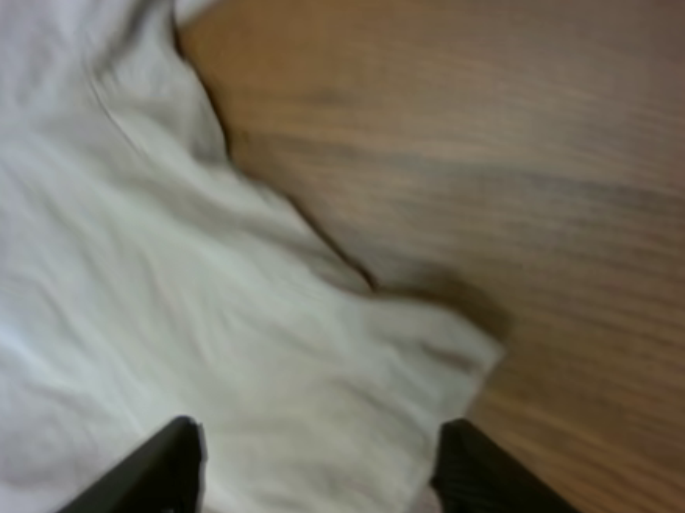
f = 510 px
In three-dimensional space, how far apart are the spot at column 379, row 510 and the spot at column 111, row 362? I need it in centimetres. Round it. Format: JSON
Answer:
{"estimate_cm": 19}
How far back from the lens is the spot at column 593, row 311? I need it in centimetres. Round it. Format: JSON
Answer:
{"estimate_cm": 25}
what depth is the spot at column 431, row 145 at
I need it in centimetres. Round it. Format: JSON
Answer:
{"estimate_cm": 26}
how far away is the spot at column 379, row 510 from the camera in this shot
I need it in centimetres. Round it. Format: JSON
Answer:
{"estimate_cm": 28}
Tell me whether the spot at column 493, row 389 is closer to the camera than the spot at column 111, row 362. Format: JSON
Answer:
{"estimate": true}
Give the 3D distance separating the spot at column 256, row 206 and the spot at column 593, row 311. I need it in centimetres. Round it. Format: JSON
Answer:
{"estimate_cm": 18}
